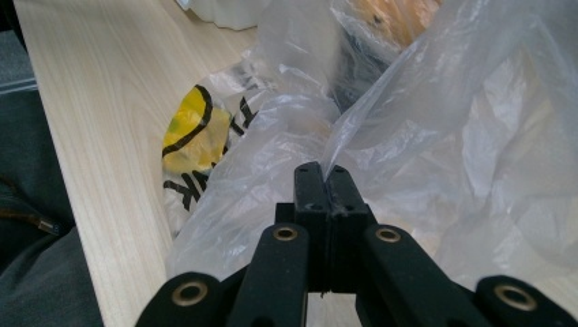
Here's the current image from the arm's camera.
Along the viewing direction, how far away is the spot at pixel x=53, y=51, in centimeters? 29.8 cm
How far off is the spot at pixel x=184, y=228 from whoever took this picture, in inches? 8.0 in
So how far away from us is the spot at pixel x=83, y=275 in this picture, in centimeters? 27.0 cm
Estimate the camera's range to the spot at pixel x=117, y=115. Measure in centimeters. 26.0 cm
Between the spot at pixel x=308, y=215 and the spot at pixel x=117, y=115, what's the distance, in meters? 0.246 m
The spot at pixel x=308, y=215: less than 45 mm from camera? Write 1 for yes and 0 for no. 0
